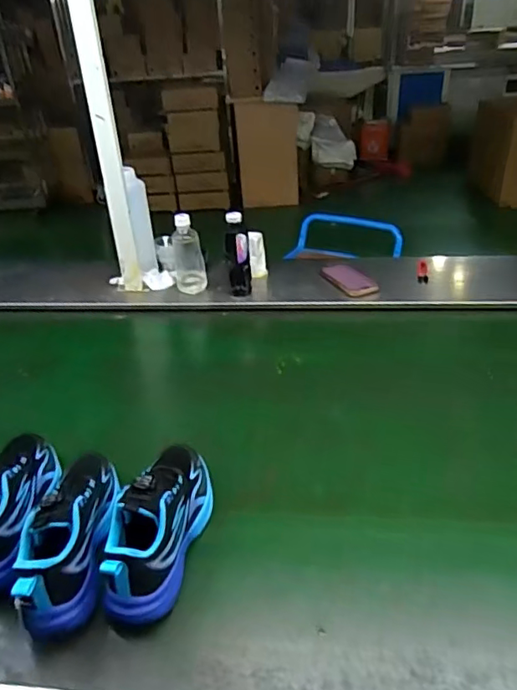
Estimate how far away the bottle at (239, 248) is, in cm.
115.6
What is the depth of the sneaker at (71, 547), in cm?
64.5
